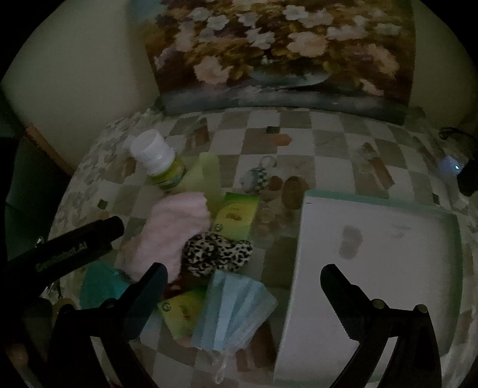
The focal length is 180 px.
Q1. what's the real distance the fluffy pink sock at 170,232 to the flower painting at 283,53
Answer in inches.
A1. Around 14.8 inches

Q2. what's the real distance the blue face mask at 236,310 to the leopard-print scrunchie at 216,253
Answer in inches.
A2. Around 2.6 inches

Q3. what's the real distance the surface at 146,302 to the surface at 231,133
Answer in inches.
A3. Around 13.2 inches

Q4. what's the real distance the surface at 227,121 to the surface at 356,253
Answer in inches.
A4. Around 13.6 inches

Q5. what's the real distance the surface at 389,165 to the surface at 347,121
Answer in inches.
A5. Around 5.1 inches

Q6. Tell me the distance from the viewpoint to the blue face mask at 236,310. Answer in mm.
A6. Around 173 millimeters

